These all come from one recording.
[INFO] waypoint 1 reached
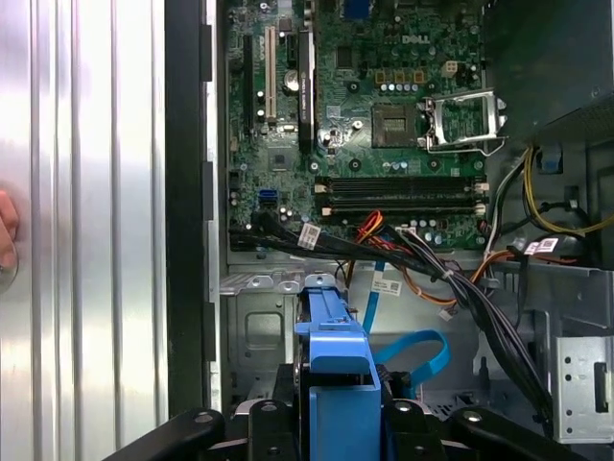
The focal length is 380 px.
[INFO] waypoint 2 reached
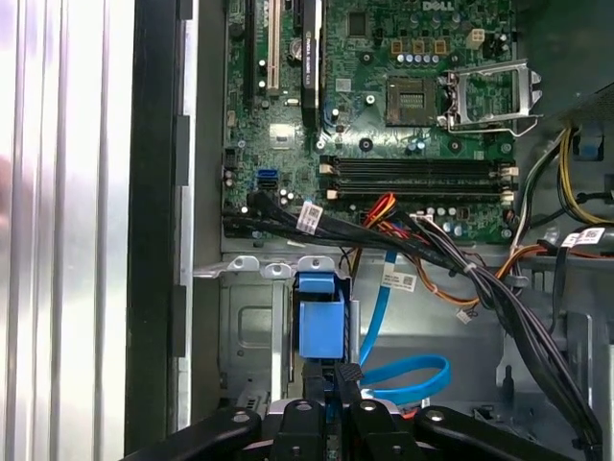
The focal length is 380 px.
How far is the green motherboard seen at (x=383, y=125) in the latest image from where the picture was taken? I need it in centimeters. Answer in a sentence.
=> By my estimate, the green motherboard seen at (x=383, y=125) in the latest image is 32.3 cm from the camera.
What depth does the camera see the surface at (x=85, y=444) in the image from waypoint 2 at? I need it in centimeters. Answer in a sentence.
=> The surface at (x=85, y=444) in the image from waypoint 2 appears at a camera distance of 33.9 cm.
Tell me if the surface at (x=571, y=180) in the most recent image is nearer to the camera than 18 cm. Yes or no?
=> No.
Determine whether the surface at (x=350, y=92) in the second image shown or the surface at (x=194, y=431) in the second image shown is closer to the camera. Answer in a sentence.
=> Between the surface at (x=350, y=92) in the second image shown and the surface at (x=194, y=431) in the second image shown, the lens is nearest to the surface at (x=194, y=431) in the second image shown.
